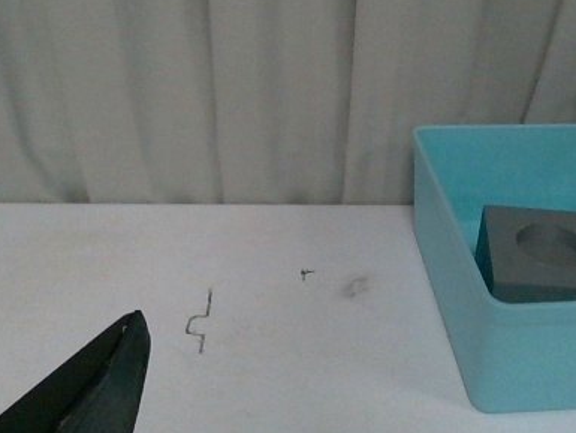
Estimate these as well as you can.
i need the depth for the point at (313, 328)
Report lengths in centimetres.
about 46.9 centimetres

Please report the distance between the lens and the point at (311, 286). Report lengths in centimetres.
about 50.9 centimetres

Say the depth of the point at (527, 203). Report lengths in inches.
about 22.4 inches

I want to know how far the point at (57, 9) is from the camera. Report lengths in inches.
about 19.0 inches

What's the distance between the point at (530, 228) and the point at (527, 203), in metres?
about 0.159 metres

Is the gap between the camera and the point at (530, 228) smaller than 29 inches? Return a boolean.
true

